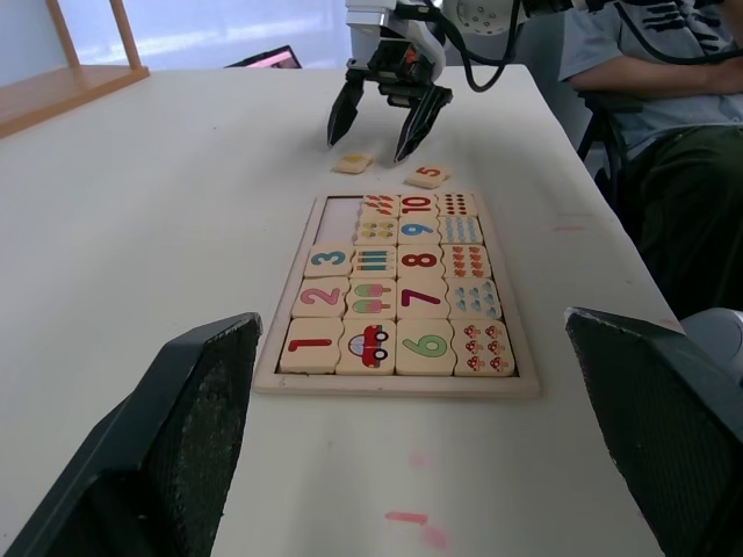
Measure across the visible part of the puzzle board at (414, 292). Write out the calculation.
Physical size ≈ 12.9 cm
Endpoints: (284, 290), (512, 295)
Size in the image = √((512 - 284)² + (295 - 290)²) = 228 px
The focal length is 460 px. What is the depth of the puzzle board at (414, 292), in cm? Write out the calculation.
Distance = focal length · physical size / size in the image = 460 · 12.9 / 228 = 26.0 cm
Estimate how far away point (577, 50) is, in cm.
108.4
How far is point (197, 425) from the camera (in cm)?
6.8
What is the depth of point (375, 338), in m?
0.23
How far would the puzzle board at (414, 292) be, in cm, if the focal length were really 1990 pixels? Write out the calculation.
Distance = focal length · physical size / size in the image = 1990 · 12.9 / 228 = 112.6 cm
